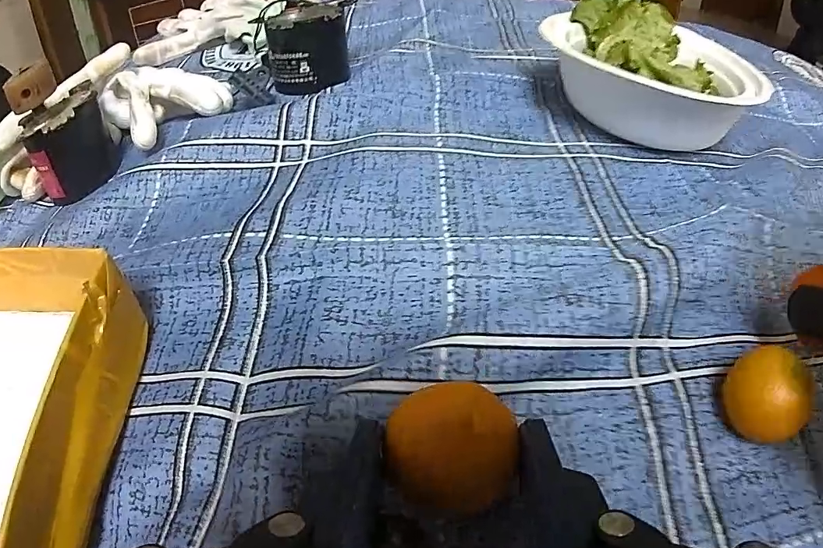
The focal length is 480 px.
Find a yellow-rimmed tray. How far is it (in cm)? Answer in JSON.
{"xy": [68, 337], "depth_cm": 11.2}
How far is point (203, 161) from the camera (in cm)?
23.1
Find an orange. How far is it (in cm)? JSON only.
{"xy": [449, 446], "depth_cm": 10.9}
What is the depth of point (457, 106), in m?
0.272
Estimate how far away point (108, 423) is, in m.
0.127
